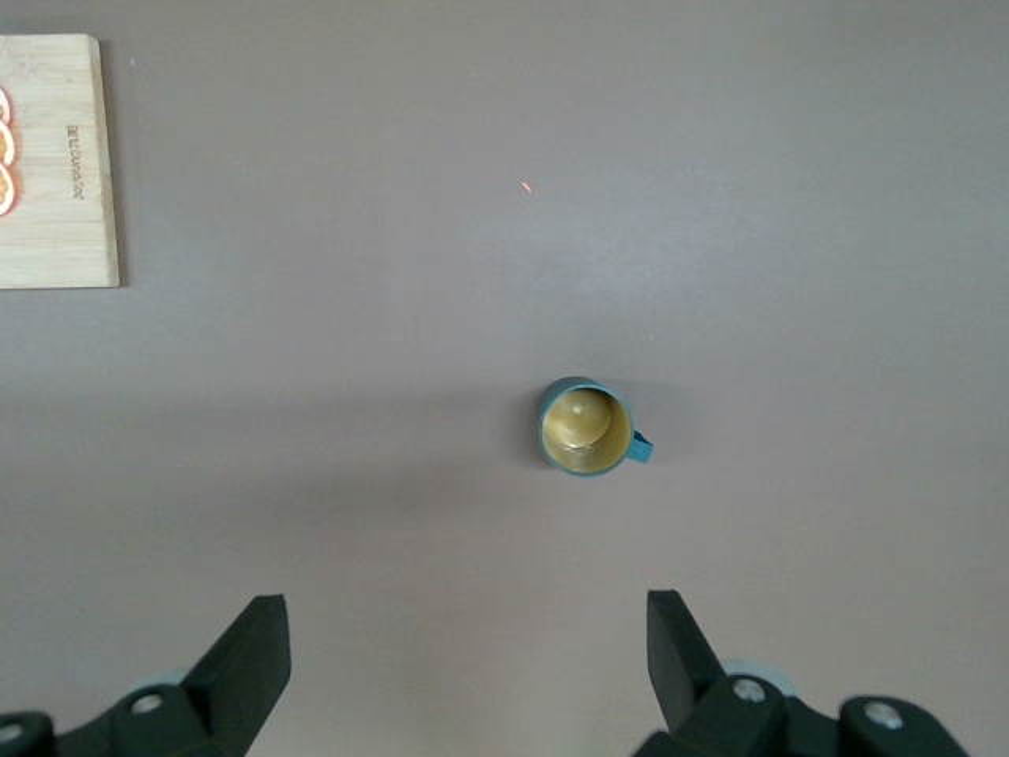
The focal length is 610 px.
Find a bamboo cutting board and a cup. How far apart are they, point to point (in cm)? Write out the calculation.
Bamboo cutting board: pixel (57, 224), depth ≈ 59.3 cm
Cup: pixel (587, 425), depth ≈ 61.4 cm
Difference across the image ≈ 55.8 cm
Depth difference = 61.4 − 59.3 = 2.1 cm
Total distance = √(difference across the image² + depth difference²) = √(55.8² + 2.1²) = 55.8 cm
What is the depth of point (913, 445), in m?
0.614
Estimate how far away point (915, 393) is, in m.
0.608
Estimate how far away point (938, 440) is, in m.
0.613
